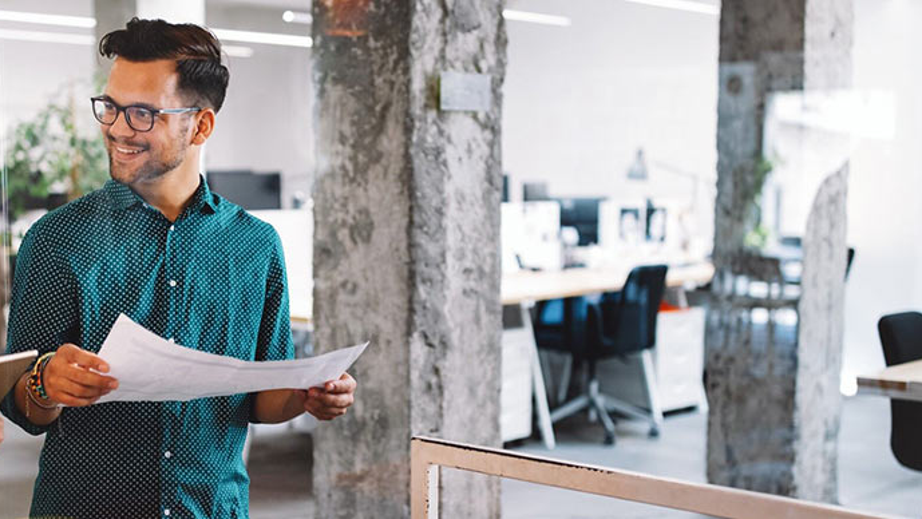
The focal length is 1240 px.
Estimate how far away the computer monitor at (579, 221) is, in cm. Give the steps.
Edge pixels: (581, 197), (581, 246)
Actual span ≈ 20.2 cm
Apparent span = 246 - 197 = 49 px
Depth = focal length · actual span / apparent span = 1240 · 20.2 / 49 = 511.2 cm
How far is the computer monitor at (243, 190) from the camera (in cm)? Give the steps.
Edge pixels: (207, 185), (282, 185)
Actual span ≈ 20.0 cm
Apparent span = 282 - 207 = 75 px
Depth = focal length · actual span / apparent span = 1240 · 20.0 / 75 = 330.7 cm
